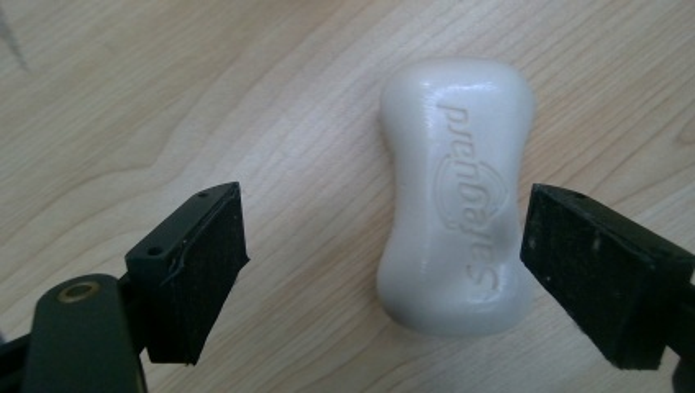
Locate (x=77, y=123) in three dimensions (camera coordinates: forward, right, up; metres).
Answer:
(0.147, -0.113, 0.031)

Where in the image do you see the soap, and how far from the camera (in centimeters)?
(454,195), 10.9 centimeters

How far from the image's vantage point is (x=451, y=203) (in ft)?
0.357

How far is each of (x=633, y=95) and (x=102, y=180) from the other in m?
0.211

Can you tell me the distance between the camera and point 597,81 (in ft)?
0.436

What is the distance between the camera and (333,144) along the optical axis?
0.139 m

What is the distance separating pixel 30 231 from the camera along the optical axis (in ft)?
0.486

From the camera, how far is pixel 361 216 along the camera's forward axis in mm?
138

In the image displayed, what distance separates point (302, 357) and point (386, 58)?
12.1 centimetres

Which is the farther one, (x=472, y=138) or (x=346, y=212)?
(x=346, y=212)

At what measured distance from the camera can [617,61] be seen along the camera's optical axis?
0.435 ft

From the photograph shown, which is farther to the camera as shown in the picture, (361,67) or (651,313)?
(361,67)

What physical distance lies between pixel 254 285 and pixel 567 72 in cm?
14.6

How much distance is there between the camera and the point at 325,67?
13.9cm

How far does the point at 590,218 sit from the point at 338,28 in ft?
0.365

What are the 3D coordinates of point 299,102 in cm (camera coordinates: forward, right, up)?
(14.0, -1.9, 3.7)

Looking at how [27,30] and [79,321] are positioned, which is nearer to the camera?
[79,321]

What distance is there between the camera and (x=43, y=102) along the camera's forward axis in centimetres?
14.9
